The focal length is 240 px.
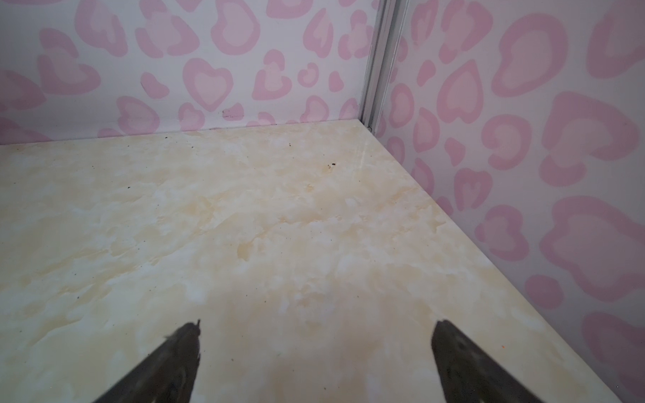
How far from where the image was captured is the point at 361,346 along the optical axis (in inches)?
7.27

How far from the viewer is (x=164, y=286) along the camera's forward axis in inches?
7.83

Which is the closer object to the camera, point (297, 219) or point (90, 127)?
point (297, 219)

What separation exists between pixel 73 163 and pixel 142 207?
0.447 ft

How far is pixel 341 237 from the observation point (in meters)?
0.259

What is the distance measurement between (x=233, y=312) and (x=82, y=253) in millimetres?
154

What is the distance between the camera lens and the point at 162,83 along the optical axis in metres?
0.359

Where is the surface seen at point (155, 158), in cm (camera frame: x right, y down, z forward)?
(-22.9, -5.5, 31.9)

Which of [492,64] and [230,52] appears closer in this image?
[492,64]

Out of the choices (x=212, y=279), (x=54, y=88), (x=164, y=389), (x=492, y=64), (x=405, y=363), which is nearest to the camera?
(x=164, y=389)

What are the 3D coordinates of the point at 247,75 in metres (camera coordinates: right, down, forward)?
(-0.126, -0.195, 0.393)

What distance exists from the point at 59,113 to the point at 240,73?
264 mm

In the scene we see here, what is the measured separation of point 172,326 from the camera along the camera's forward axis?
0.179 m

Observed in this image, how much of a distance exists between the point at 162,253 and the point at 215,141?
7.79 inches

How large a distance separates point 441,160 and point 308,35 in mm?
283

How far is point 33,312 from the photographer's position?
0.570 feet

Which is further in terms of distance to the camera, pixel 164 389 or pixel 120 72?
pixel 120 72

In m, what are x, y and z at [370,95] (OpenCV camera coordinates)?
(0.093, -0.192, 0.466)

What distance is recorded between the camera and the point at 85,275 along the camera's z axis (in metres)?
0.197

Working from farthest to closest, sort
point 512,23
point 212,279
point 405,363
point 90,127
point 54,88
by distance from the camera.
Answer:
point 90,127 → point 54,88 → point 512,23 → point 212,279 → point 405,363

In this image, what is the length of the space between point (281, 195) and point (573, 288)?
315 mm

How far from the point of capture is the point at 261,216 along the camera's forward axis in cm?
26.9

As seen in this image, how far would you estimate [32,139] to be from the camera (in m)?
0.340
